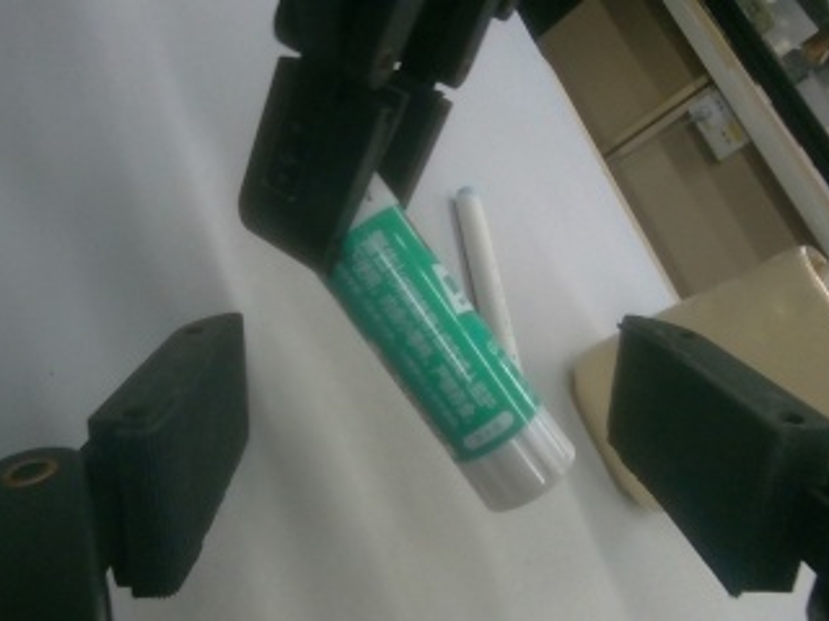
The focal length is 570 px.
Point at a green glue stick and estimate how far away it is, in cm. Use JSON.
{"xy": [410, 311], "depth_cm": 11.9}
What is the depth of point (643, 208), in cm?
165.8
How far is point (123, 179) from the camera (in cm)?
16.6
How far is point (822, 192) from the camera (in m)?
1.261
